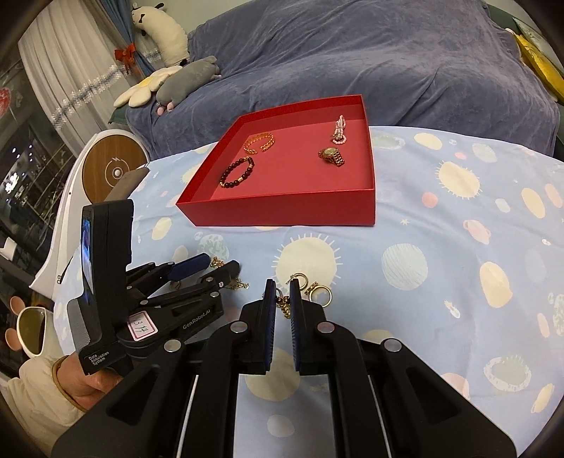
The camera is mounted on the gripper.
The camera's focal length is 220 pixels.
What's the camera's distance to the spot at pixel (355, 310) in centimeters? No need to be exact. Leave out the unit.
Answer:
17
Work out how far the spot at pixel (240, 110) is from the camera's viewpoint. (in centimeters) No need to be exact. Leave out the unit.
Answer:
79
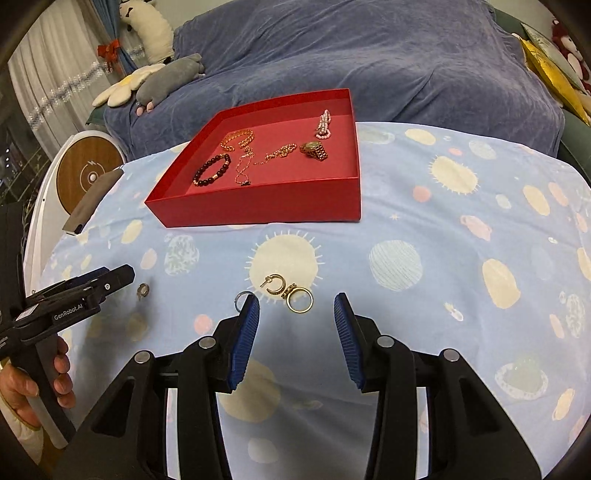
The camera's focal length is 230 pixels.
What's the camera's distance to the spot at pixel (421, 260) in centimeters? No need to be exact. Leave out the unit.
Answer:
17
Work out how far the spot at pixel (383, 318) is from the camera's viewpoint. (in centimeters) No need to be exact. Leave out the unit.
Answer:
15
